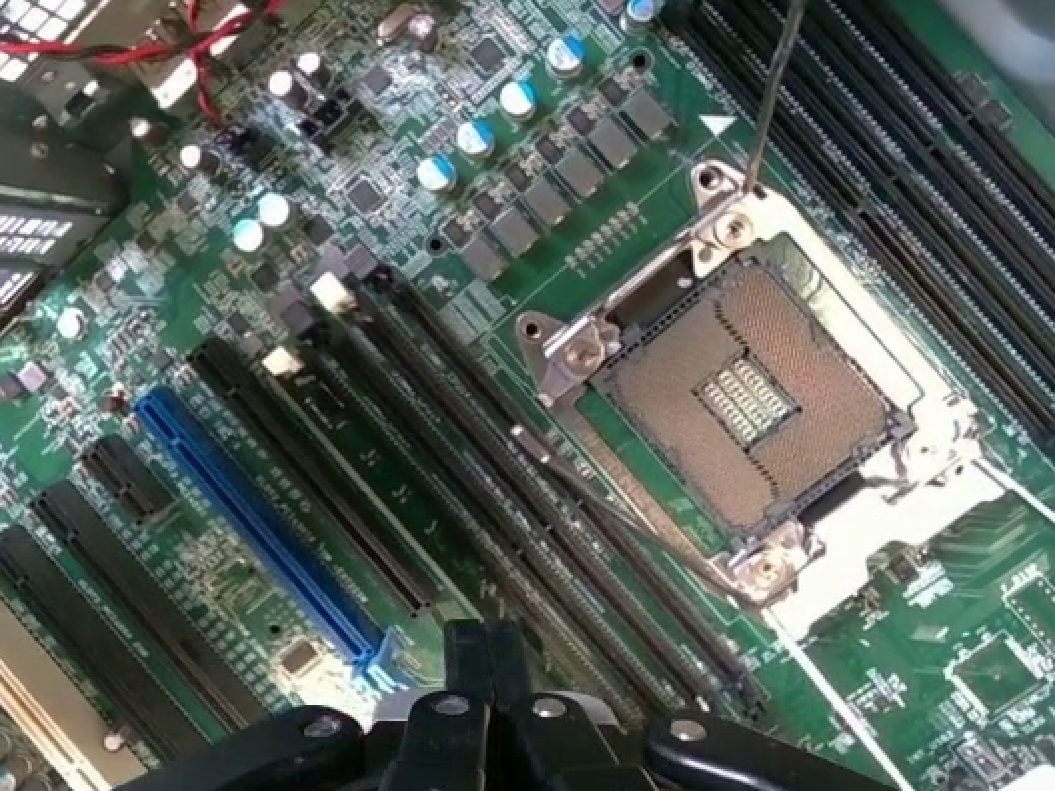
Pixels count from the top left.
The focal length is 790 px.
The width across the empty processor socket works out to 4.9 cm.
